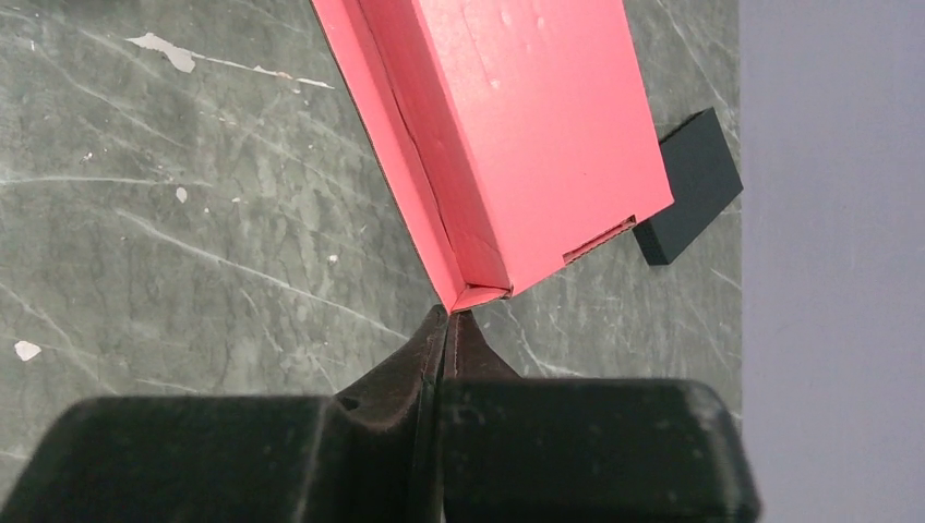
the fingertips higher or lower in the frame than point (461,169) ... Lower
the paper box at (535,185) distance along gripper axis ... 2.7 cm
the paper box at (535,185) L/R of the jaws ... Right
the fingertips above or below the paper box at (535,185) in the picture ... Below
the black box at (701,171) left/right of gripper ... Right
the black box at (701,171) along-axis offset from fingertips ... 30.2 cm
